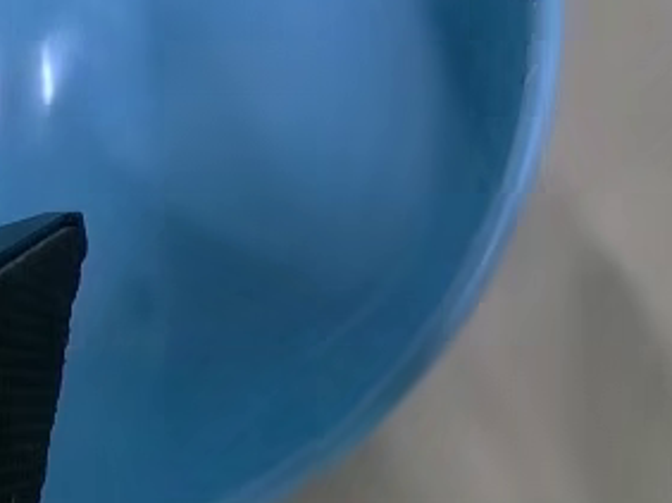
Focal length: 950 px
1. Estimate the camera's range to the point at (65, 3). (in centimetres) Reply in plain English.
About 18.3 centimetres from the camera.
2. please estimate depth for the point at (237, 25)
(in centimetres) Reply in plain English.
Maybe 18.2 centimetres.
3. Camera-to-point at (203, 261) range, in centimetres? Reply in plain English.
About 17.7 centimetres from the camera.
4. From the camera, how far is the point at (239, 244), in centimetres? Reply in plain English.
I'd say 17.5 centimetres.
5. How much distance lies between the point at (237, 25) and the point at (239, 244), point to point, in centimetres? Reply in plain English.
roughly 4.4 centimetres
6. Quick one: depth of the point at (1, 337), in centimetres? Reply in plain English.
7.9 centimetres from the camera.
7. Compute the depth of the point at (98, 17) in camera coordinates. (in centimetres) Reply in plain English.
About 18.4 centimetres.
